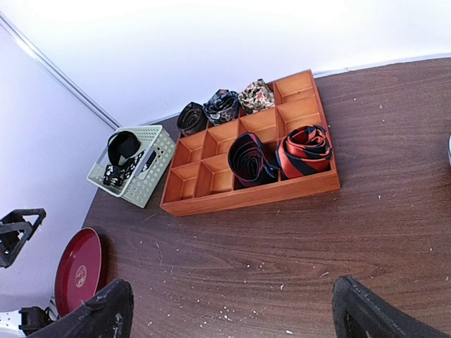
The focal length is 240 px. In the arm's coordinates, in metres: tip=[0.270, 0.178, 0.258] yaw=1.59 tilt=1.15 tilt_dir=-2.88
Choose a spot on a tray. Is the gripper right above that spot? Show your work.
Tray: at (202, 184)
Going straight down, the gripper lands at: (323, 310)
Offset right in the image ≈ -0.180 m
Offset up in the image ≈ 0.253 m
Image right, in the arm's axes = (cos(yaw), sin(yaw)) = (cos(1.59), sin(1.59)) = (-0.019, 1.000)
Image up, in the arm's axes = (-sin(yaw), cos(yaw)) = (-1.000, -0.019)
Move = offset right × image right + offset up × image up = -0.180 × (-0.019, 1.000) + 0.253 × (-1.000, -0.019) = (-0.250, -0.185) m
Target = tip + move = (0.270, 0.178) + (-0.250, -0.185) = (0.020, -0.007) m
Distance to move = √((-0.250)² + (-0.185)²) = 0.311 m
Lined up (within 0.02 m)? 0.311 ≥ 0.02, so no
